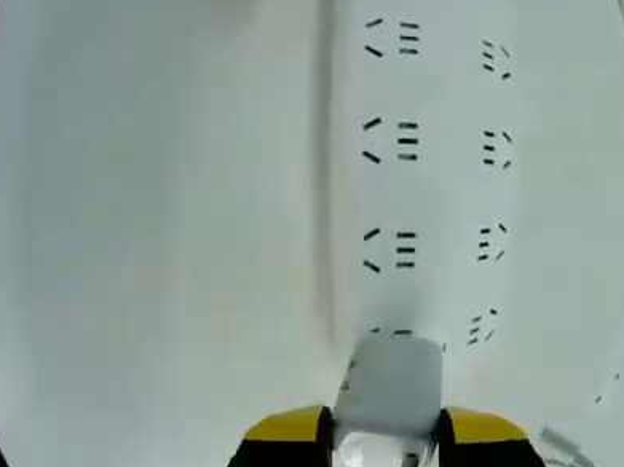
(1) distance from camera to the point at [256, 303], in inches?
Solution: 6.4 in.
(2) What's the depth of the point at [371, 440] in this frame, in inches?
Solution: 3.4 in.
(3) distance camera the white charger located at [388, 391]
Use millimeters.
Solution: 100 mm.
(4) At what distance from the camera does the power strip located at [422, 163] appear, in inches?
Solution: 5.0 in.
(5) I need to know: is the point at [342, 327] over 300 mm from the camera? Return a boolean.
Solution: False
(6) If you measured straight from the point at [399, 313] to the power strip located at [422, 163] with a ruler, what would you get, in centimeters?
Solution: 6.5 cm.
